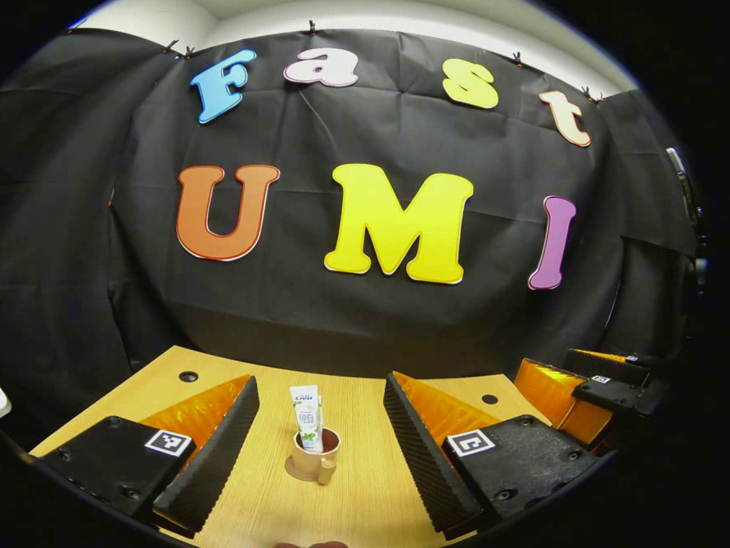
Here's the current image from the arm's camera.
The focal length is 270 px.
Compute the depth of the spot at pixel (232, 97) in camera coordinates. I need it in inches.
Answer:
approximately 21 in
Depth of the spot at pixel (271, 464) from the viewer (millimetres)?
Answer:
approximately 335 mm
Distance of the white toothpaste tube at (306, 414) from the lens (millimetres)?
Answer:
approximately 350 mm
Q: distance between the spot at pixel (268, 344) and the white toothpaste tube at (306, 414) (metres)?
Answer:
approximately 0.36 m
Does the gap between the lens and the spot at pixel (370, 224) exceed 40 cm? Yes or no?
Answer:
yes
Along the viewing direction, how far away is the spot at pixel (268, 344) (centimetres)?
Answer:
approximately 67 cm
